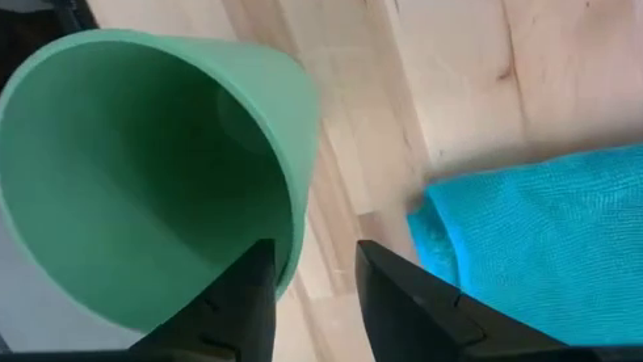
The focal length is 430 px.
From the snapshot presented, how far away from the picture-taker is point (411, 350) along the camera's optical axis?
3.03 inches

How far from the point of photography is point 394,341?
0.08 m

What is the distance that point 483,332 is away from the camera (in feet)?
0.22

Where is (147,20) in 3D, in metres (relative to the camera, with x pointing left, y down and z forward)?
(0.086, -0.079, 0.205)

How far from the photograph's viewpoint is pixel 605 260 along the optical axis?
0.19 metres

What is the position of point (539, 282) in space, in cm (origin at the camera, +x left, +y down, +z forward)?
(-9.8, 4.6, 20.1)

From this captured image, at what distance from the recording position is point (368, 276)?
9.8 cm

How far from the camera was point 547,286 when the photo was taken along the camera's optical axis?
0.20 m

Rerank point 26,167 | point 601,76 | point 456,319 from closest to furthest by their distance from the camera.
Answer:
point 456,319
point 26,167
point 601,76

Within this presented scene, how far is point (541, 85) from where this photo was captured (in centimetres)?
18.9

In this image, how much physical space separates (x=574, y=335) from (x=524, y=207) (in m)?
0.07

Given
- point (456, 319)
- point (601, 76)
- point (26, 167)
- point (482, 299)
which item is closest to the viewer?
point (456, 319)

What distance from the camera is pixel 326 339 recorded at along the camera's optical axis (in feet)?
0.85

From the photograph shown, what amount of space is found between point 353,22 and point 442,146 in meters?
0.07

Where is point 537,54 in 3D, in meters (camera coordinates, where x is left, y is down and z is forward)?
(-0.089, -0.052, 0.184)

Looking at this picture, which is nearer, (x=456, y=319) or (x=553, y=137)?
(x=456, y=319)

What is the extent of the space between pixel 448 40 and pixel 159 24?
13.5cm

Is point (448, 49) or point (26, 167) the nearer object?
point (26, 167)

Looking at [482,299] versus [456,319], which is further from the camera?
[482,299]

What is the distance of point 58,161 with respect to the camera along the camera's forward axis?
114 millimetres

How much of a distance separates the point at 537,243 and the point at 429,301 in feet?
0.46

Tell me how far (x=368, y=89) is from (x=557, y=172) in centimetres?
8.6

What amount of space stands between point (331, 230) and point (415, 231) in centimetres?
4.8
